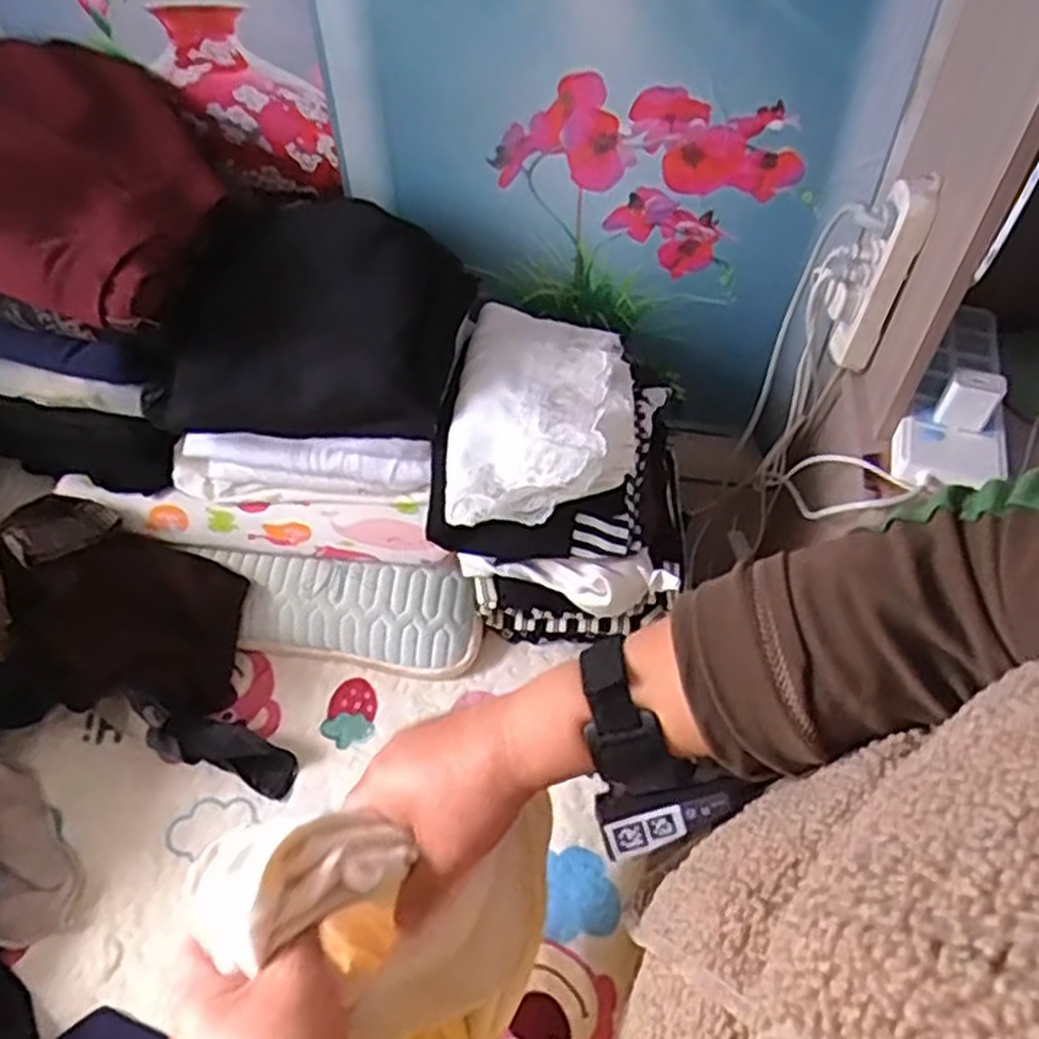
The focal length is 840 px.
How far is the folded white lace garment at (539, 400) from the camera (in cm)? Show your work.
Edge pixels: (528, 314), (528, 526)
True size ≈ 22.7 cm
Size in pixels = 526 - 314 = 212 px
Distance from the camera = focal length * true size / size in pixels = 840 * 22.7 / 212 = 89.9 cm
